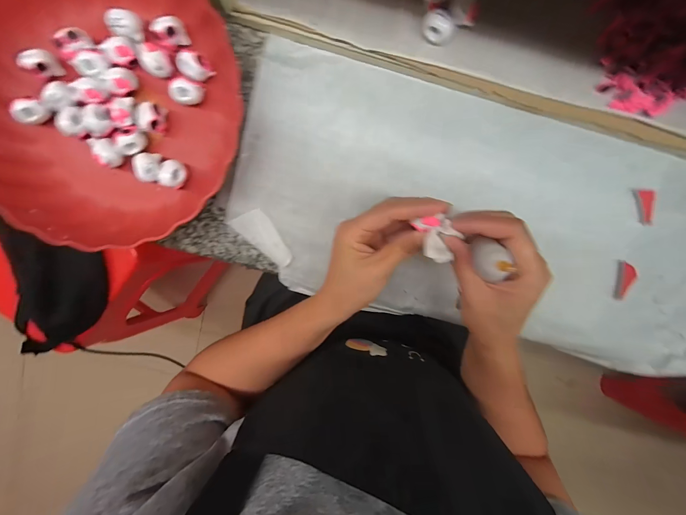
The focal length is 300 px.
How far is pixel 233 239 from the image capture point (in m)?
0.300

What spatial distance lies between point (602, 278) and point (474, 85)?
0.769ft

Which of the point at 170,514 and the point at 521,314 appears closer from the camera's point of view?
the point at 170,514

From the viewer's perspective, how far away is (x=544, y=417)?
207.5cm

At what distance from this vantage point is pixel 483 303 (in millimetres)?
214

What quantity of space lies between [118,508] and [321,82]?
1.078 ft

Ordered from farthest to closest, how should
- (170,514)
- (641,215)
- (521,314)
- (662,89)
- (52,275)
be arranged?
(52,275)
(641,215)
(662,89)
(521,314)
(170,514)

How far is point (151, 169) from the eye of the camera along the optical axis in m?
0.273

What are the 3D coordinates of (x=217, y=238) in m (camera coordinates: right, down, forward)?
(-0.128, -0.020, 0.301)

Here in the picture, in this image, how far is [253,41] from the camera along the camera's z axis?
276 mm

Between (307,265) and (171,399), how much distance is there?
0.545 feet

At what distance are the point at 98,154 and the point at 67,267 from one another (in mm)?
405

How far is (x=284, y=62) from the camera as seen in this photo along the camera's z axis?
10.45 inches

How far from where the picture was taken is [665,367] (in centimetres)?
31.3

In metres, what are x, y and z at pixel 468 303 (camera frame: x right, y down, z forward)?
(0.094, 0.034, 0.221)

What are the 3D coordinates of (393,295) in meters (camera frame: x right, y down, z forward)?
(0.052, 0.039, 0.304)

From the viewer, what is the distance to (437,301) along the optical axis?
29.8 centimetres

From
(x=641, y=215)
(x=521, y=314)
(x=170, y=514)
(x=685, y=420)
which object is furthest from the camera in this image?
(x=685, y=420)

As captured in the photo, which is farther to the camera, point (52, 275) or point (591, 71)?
point (52, 275)

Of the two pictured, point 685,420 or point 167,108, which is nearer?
point 167,108

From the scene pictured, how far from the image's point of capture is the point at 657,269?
0.300 m

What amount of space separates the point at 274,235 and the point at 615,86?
0.334 metres
